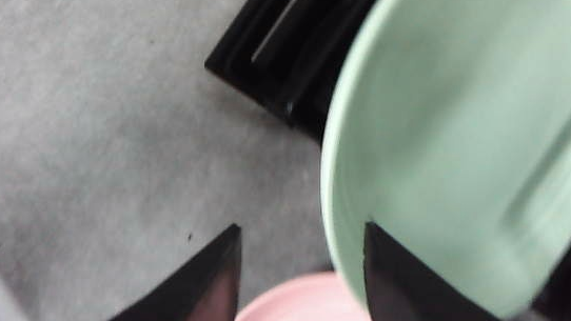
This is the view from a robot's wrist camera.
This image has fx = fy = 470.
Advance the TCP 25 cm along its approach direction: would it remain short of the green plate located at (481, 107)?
no

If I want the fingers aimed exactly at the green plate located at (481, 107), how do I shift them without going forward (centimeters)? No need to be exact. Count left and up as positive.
-8, 0

